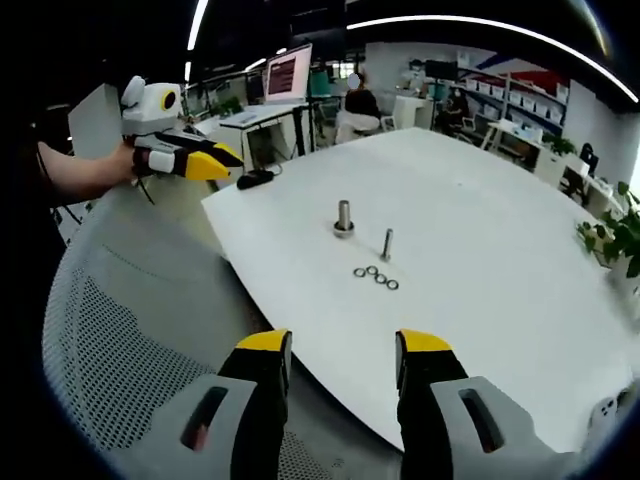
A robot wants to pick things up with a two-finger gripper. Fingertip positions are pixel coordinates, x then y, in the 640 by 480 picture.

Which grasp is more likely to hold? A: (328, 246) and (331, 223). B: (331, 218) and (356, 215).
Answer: B

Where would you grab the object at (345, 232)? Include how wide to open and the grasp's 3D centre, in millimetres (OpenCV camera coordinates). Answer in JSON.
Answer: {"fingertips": [[328, 217], [359, 218]], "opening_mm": 53, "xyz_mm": [16, -35, 357]}

